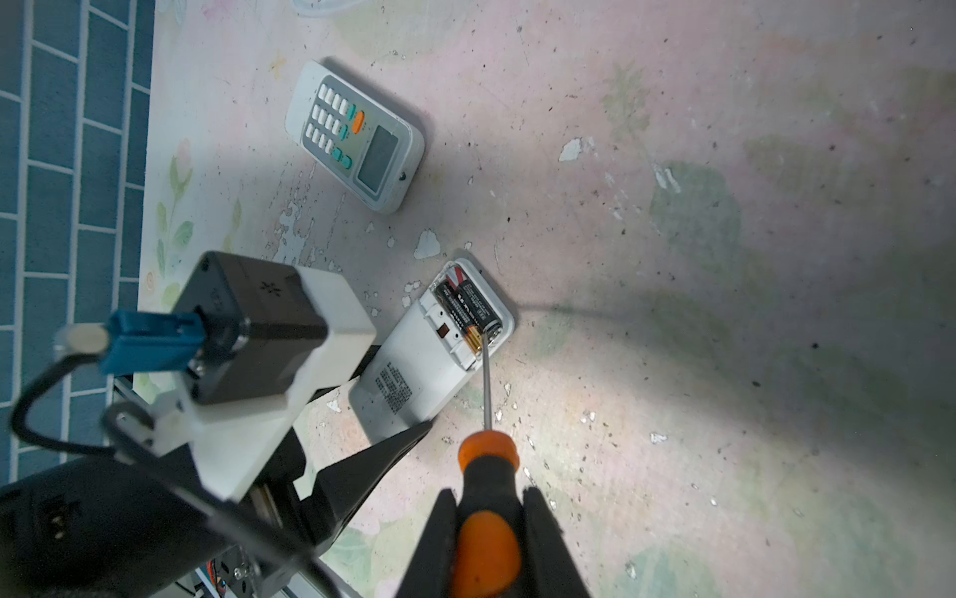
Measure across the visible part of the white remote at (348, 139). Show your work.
Physical size ≈ 5.6 cm
Edges: (328, 170), (375, 101)
Size in pixels = √((375 − 328)² + (170 − 101)²) = 83 px
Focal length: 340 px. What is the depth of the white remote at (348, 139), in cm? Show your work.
Distance = focal length × physical size / size in pixels = 340 × 5.6 / 83 = 22.9 cm
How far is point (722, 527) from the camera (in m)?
0.14
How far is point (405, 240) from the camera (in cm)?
22.7
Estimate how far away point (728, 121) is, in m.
0.14
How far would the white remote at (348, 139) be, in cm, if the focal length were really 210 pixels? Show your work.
Distance = focal length × physical size / size in pixels = 210 × 5.6 / 83 = 14.2 cm
